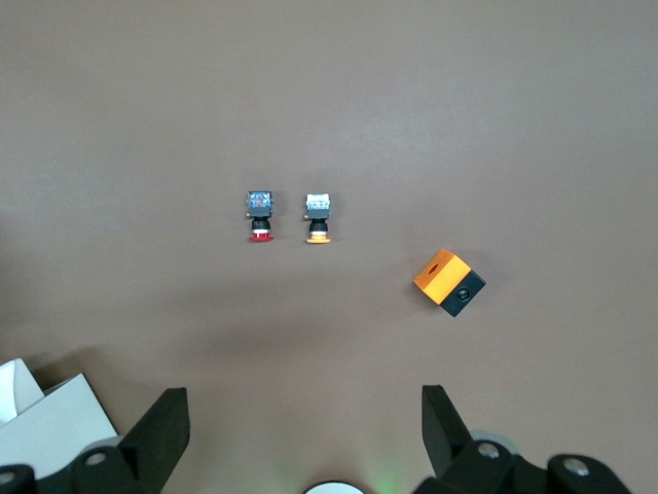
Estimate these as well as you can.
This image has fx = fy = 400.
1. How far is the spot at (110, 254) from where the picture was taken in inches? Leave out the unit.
25.8
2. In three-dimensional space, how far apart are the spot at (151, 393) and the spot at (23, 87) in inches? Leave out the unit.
21.1
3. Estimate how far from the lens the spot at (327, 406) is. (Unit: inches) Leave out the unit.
27.2
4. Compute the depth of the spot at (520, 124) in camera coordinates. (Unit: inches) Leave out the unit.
24.6
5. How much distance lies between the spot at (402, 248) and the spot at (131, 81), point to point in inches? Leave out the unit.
19.9
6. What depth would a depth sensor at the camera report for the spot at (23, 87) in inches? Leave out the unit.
24.4
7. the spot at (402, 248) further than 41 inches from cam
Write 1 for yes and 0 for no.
0
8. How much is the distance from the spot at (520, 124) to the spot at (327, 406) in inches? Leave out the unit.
22.3
